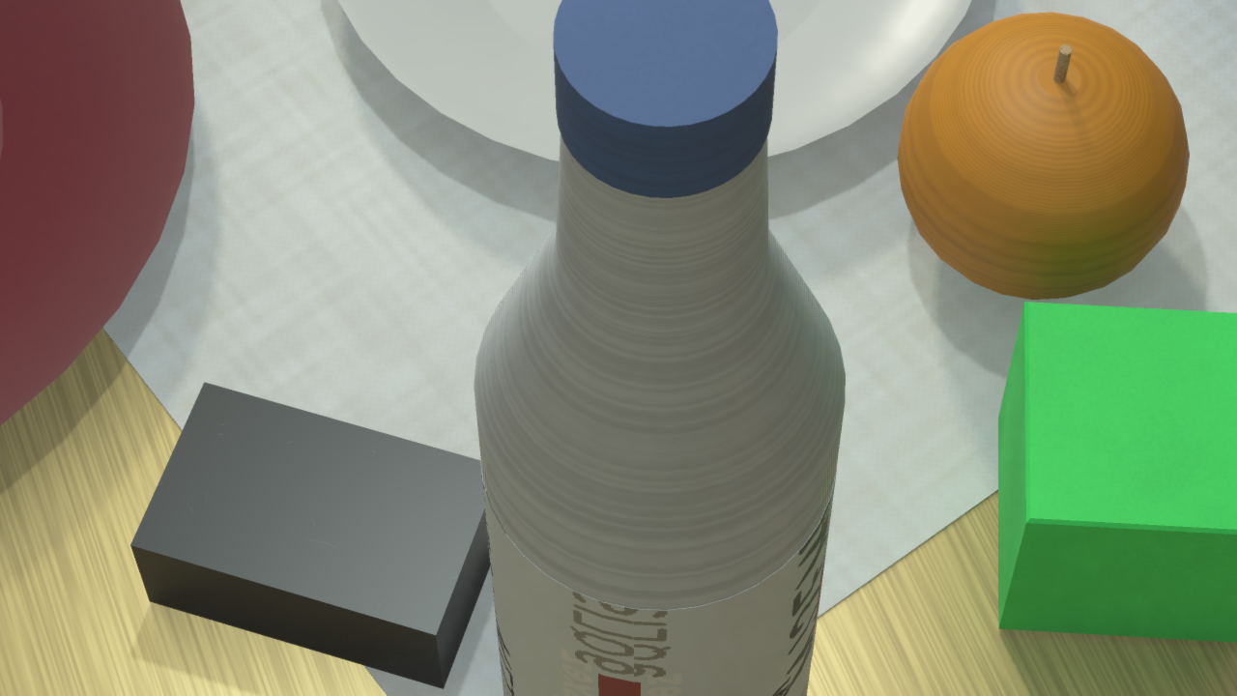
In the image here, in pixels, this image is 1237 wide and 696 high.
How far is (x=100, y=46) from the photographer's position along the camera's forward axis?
2.139ft

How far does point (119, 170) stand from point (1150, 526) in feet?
0.79

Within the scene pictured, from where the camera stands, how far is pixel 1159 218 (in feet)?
1.97

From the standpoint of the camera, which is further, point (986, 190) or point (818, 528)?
point (986, 190)

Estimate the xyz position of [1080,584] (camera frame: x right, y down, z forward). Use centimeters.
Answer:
(9.2, 4.7, 57.1)

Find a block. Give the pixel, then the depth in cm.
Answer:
[318, 535], 57.4 cm

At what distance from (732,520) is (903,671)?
15.2 centimetres

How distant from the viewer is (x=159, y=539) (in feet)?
1.88

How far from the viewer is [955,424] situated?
0.62 metres

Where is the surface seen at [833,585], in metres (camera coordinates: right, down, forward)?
(0.045, 0.049, 0.597)

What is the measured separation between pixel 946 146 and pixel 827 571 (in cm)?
9.2

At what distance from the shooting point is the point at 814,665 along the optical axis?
58.9 centimetres

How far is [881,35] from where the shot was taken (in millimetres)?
652

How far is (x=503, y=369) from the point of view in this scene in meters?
0.45

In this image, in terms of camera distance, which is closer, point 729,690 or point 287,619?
point 729,690

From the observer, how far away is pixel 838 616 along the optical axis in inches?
23.39

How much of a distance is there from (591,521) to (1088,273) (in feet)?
0.62

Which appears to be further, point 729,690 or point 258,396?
point 258,396
